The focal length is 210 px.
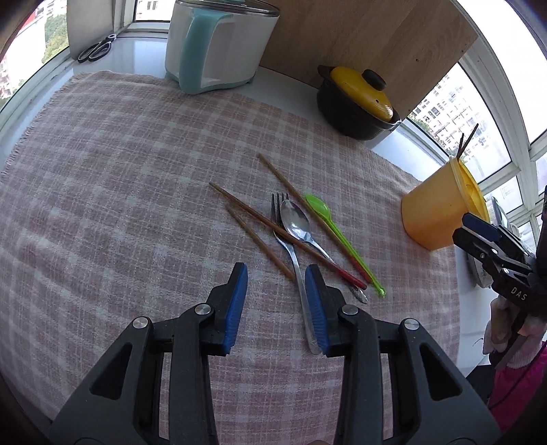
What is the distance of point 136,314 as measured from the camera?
5.69 inches

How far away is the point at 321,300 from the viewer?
8.5 cm

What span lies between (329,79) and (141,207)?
33.6cm

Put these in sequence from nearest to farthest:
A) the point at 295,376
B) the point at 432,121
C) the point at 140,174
1. the point at 295,376
2. the point at 140,174
3. the point at 432,121

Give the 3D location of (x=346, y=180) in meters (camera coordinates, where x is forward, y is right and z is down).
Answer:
(0.306, 0.110, -0.055)

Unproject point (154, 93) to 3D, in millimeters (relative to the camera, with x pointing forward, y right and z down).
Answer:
(243, -182, -187)

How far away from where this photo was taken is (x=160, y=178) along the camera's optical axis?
0.203 metres

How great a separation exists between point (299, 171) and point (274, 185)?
4.8cm

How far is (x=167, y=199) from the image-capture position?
0.649 feet

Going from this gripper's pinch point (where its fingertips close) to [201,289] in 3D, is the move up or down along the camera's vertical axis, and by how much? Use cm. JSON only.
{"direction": "down", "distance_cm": 3.2}

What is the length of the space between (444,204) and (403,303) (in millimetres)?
162

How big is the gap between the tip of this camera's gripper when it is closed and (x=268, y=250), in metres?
0.085

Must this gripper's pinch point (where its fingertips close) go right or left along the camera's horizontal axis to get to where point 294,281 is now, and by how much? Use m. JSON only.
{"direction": "right", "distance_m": 0.022}

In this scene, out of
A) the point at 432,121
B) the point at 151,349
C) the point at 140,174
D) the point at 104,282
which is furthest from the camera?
the point at 432,121

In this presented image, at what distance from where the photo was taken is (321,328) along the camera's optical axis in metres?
0.075

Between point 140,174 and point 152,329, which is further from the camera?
point 140,174

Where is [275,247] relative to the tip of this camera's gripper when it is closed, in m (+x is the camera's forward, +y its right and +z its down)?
(0.092, 0.002, -0.002)

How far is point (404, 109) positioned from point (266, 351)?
576mm

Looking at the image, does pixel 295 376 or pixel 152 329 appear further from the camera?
pixel 295 376

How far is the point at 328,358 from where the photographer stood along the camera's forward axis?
0.190 meters

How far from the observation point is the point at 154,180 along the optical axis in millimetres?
199

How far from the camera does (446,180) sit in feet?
0.788

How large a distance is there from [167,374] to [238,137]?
283mm

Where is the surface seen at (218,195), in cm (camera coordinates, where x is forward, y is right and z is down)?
(22.0, -6.0, -2.2)

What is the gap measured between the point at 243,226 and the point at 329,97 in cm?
27.4

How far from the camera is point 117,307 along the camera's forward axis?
139 millimetres

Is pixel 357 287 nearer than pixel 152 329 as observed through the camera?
No
